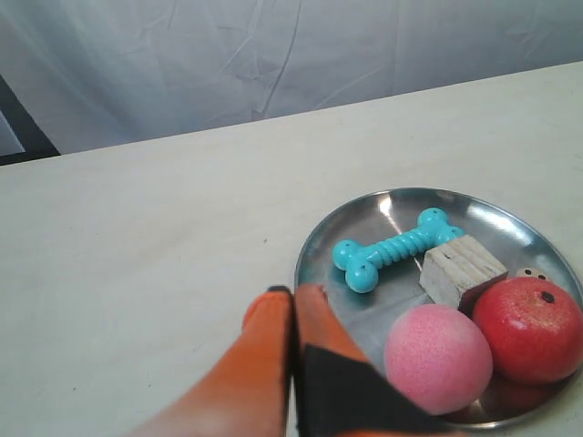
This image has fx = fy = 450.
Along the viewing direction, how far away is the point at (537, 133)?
621 millimetres.
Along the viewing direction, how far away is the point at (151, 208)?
549 millimetres.
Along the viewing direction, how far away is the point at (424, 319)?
340 millimetres.
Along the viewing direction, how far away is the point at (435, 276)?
410 millimetres.
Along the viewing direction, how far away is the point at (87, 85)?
762 millimetres.
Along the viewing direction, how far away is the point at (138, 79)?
755 millimetres.
